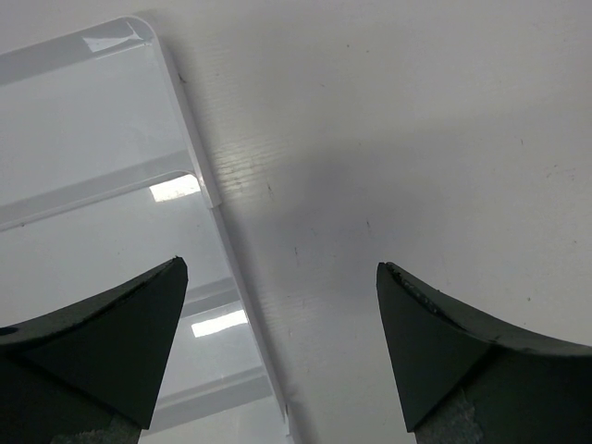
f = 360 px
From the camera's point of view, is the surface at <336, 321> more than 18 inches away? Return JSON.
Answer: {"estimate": false}
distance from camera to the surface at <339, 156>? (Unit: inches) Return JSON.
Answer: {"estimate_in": 11.5}
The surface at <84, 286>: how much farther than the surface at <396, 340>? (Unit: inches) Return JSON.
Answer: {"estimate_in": 6.4}
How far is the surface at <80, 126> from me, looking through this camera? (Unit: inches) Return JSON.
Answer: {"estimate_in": 10.7}
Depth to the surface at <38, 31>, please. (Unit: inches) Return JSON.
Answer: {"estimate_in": 10.4}
